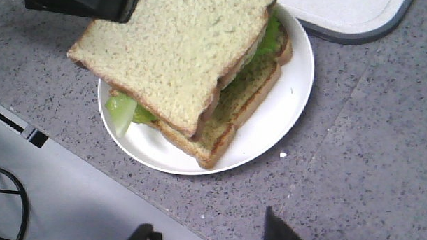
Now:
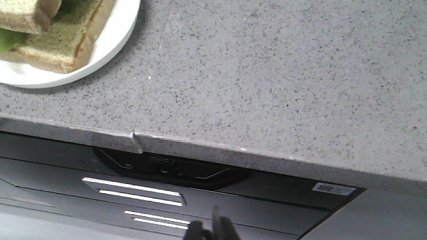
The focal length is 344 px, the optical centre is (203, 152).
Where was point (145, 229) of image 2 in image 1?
hidden
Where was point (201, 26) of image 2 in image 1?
[375, 147]
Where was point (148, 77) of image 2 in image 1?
[288, 195]
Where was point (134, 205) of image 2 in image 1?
hidden
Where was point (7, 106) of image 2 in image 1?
[130, 174]
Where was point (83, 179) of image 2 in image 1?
hidden
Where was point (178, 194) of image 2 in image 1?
out of view
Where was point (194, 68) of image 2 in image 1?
[350, 204]
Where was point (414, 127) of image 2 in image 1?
out of view
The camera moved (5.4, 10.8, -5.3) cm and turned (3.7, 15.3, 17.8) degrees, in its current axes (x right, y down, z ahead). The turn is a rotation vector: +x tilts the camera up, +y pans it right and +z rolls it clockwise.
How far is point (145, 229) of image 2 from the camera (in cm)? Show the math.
In image 1: hidden, so can't triangulate
Depth by eye ≈ 113.0 cm
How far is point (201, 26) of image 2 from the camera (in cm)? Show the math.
In image 1: (375, 147)
Lens distortion: small
Corrected for the turn = (375, 147) rotated by (-3.7, -15.3, -17.8) degrees = (267, 134)
Parallax in y = 134 - 26 = 108 px
Pixels from centre = 134 - 152 = -18 px
Depth = (focal length · move down - pixels from centre · move ahead) / parallax = (344 · 10.8 - (-18) · (-5.3)) / 108 = (3715.2 - 95.4) / 108 = 3619.8 / 108 = 33.5 cm
